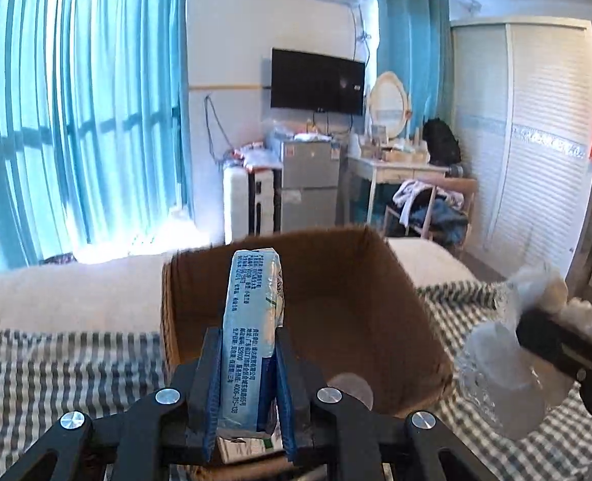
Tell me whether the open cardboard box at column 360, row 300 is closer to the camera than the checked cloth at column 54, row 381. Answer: no
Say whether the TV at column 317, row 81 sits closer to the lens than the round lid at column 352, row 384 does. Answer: no
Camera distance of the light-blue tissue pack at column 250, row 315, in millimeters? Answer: 109 mm
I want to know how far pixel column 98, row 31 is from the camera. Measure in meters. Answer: 1.427 m
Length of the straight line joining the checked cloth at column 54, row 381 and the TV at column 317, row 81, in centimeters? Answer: 219.5 cm
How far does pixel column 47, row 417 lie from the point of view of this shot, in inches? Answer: 9.3 in
